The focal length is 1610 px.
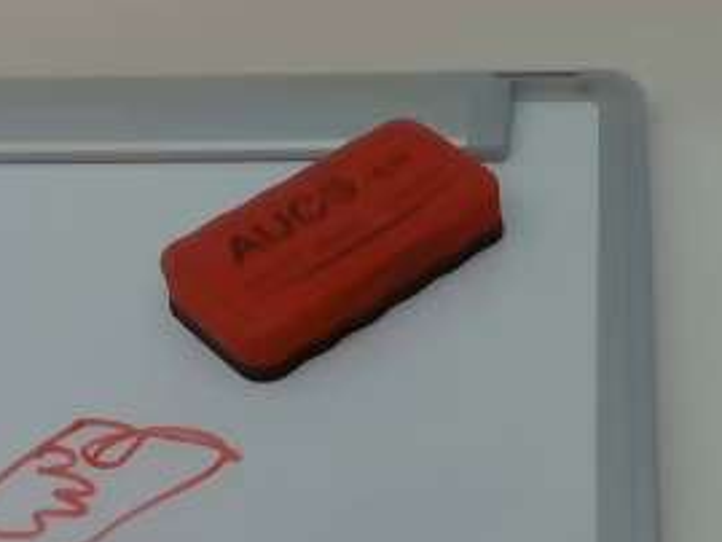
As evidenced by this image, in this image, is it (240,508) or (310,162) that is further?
(310,162)

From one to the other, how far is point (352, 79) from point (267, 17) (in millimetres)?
79

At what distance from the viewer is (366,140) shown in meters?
0.575

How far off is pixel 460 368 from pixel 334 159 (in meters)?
0.099

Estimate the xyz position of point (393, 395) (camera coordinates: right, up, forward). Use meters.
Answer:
(0.010, -0.039, 0.507)

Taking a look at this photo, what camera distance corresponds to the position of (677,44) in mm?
649

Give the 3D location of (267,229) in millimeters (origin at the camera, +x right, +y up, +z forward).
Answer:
(-31, 14, 544)

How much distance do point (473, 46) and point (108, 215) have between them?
0.559ft

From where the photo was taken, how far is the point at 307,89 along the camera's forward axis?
634mm

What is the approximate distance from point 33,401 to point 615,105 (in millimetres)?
240

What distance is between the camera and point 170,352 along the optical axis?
534 mm

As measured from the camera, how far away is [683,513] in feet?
1.520

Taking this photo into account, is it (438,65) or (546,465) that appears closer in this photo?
(546,465)

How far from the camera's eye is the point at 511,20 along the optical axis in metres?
0.677

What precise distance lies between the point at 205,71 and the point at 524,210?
170 mm

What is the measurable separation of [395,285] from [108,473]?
0.110 m

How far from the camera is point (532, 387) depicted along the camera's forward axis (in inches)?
19.80

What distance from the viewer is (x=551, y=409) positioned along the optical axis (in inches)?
19.49

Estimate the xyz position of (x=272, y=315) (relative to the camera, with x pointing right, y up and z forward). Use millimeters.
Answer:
(-28, -14, 513)

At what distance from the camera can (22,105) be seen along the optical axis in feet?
2.118
